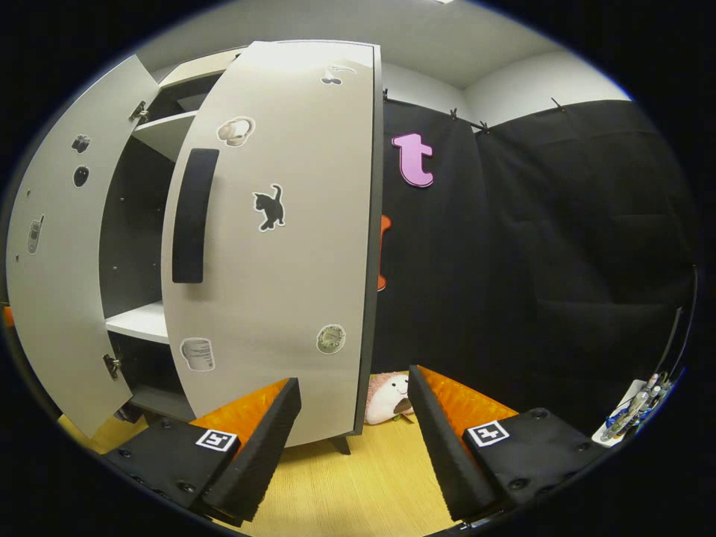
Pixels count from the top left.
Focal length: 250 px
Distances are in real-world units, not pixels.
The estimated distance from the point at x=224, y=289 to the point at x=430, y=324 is 79 cm.
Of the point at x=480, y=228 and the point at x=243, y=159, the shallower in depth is the point at x=243, y=159.
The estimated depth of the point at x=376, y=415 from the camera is 52 cm.
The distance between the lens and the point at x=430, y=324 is 87 cm.
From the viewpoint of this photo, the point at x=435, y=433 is 8 cm away.
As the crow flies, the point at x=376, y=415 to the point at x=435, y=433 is 57 cm.
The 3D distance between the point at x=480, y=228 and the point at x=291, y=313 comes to 91 cm.
